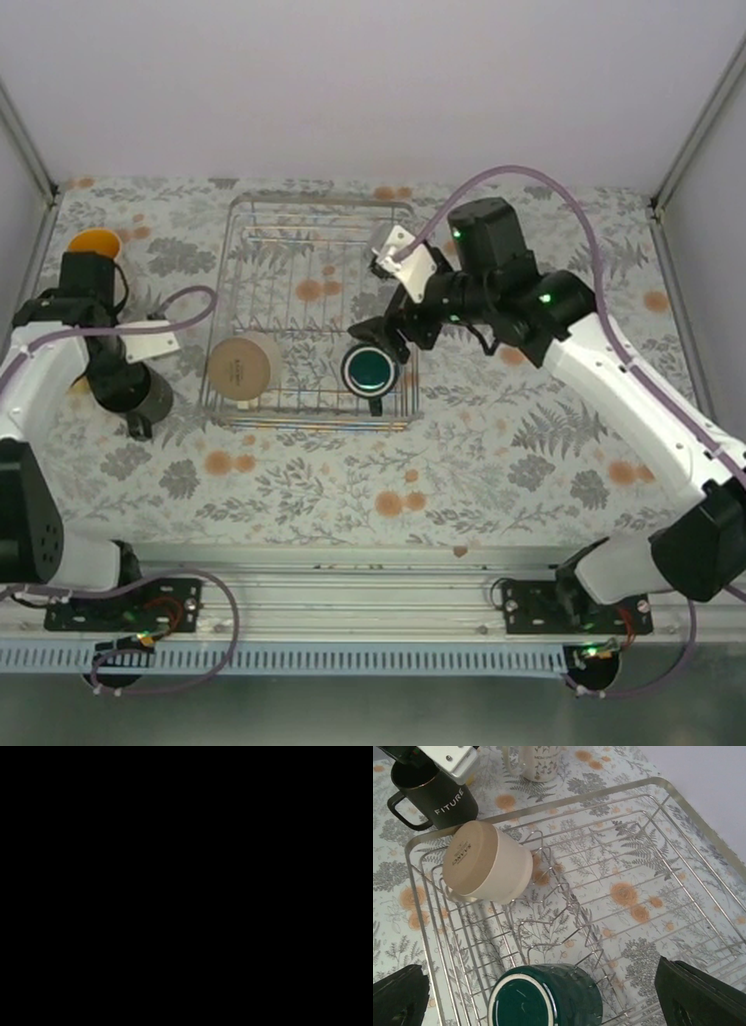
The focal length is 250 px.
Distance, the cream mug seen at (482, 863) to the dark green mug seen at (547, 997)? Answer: Approximately 15.3 cm.
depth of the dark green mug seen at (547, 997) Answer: Approximately 20.2 cm.
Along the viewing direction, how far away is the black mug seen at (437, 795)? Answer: Approximately 33.4 cm.
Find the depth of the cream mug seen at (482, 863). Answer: Approximately 26.8 cm.
